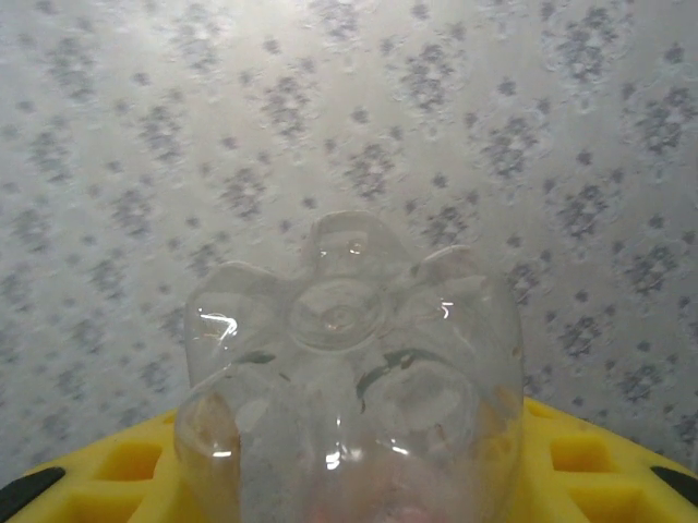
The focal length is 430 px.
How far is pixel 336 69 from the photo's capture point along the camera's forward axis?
0.335 meters

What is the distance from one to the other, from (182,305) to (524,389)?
1.211 ft

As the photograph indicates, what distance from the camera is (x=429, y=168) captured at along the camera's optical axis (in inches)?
14.12

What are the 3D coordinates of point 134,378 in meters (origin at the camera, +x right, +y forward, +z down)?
(-0.254, 0.499, 0.138)

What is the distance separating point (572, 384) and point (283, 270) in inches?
12.50

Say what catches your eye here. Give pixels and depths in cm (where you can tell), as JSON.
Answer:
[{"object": "held bottle", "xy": [347, 372]}, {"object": "patterned wall", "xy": [165, 131], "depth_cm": 37.0}]

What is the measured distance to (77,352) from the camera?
0.490 metres

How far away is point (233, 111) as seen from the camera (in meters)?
0.357

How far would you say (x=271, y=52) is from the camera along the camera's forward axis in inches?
13.20

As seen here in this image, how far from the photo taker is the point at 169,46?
1.121ft

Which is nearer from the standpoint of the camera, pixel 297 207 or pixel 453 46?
pixel 453 46

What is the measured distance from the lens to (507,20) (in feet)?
1.009

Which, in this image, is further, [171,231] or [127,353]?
[127,353]

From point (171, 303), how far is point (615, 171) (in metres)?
0.432

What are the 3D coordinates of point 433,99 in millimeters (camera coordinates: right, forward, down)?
(66, 336, -129)

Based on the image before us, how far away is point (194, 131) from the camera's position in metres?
0.367

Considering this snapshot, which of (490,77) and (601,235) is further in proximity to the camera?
(601,235)

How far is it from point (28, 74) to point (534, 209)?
0.451 metres
